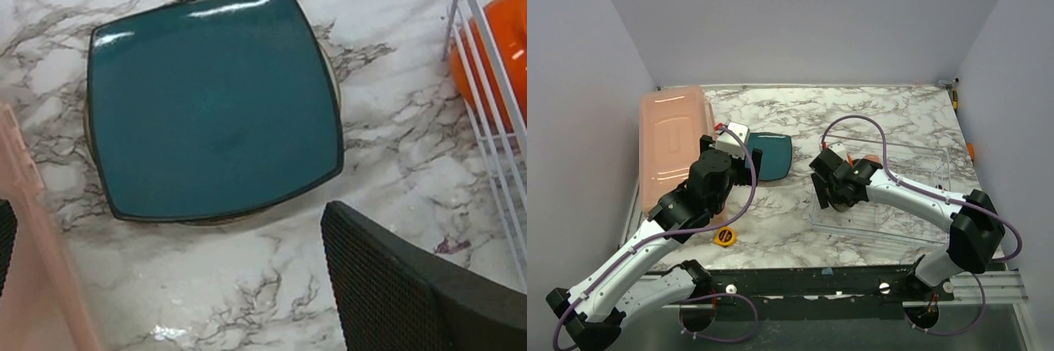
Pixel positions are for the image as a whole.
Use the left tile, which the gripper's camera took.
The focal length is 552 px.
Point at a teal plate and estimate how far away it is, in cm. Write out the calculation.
Position in the image: (214, 101)
Opposite edges: (89, 142), (334, 74)
Span in pixels = sqrt((334 - 89)^2 + (142 - 74)^2) = 254 px
Actual span: about 19.5 cm
Distance = focal length * actual span / span in pixels = 552 * 19.5 / 254 = 42.4 cm
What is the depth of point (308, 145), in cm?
39.8
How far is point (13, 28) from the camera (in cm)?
51.7
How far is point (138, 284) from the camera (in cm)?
41.3
